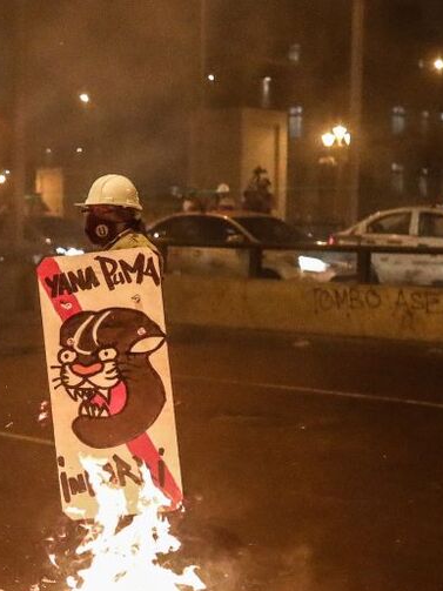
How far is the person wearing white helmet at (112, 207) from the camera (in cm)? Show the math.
Opposite edges: (97, 178), (155, 250)
Real size ≈ 34.3 cm
Size in the image = √((155 - 97)² + (250 - 178)²) = 92 px
Focal length ≈ 1340 px
Distance = focal length · real size / size in the image = 1340 · 34.3 / 92 = 499.6 cm
